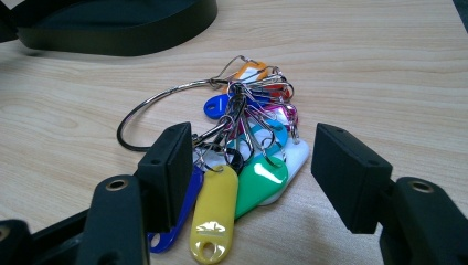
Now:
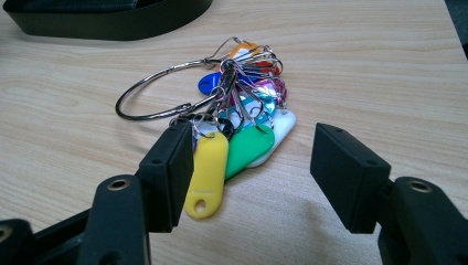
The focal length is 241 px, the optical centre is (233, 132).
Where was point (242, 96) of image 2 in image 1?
[251, 123]
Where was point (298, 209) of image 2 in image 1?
[315, 255]
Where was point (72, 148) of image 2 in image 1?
[71, 176]
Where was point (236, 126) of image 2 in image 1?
[246, 158]
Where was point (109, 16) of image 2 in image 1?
[111, 31]
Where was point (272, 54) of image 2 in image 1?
[282, 77]
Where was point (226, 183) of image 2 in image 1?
[237, 223]
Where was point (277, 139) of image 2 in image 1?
[290, 173]
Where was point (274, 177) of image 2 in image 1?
[287, 216]
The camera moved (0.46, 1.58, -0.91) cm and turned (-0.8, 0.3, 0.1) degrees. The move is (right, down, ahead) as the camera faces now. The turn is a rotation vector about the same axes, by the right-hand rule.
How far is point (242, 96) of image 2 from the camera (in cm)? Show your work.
Same point in image 1: (251, 123)
Lens distortion: small
Corrected for the turn = (251, 123) rotated by (0.8, -0.3, -0.1) degrees = (250, 120)
Parallax in y = 120 - 96 = 24 px
Pixels from centre = 120 - 132 = -12 px
Depth = (focal length · move down - pixels from centre · move ahead) / parallax = (241 · 1.58 - (-12) · (-0.91)) / 24 = (380.78 - 10.92) / 24 = 369.86 / 24 = 15.4 cm
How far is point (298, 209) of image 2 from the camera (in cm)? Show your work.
Same point in image 1: (315, 255)
Lens distortion: small
Corrected for the turn = (315, 255) rotated by (0.8, -0.3, -0.1) degrees = (313, 250)
Parallax in y = 250 - 209 = 41 px
Pixels from centre = 250 - 132 = 118 px
Depth = (focal length · move down - pixels from centre · move ahead) / parallax = (241 · 1.58 - 118 · (-0.91)) / 41 = (380.78 - (-107.38)) / 41 = 488.16 / 41 = 11.9 cm
